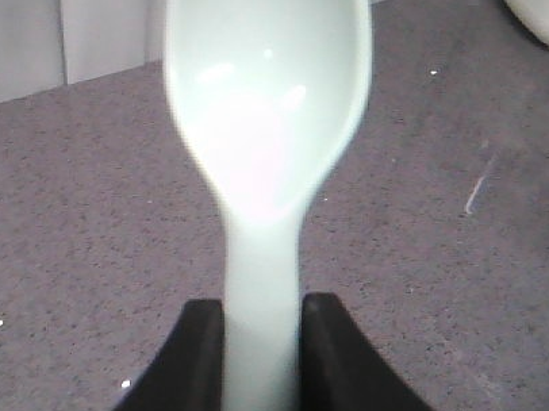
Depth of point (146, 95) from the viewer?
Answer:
77.0 cm
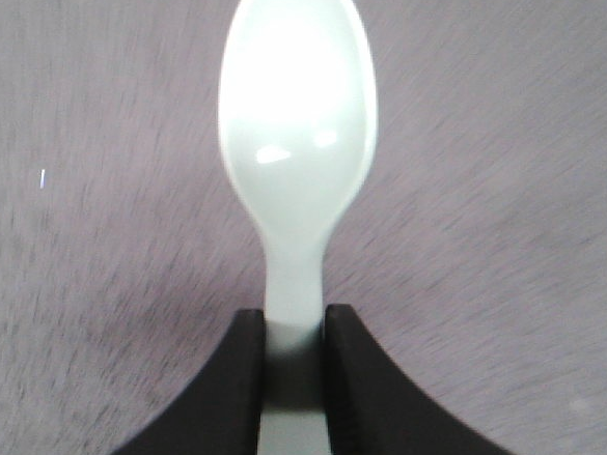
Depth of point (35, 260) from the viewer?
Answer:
32.6 cm
